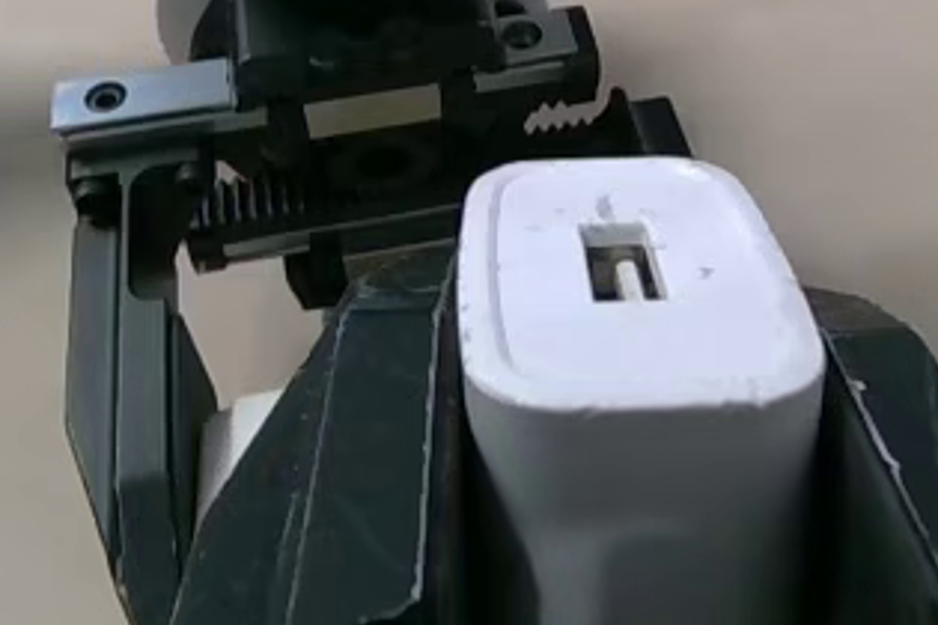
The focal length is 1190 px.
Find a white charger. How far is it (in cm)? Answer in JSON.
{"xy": [638, 346], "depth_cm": 7.1}
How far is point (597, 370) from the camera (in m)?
0.07
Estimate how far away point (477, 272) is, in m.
0.08
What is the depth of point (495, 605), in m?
0.07
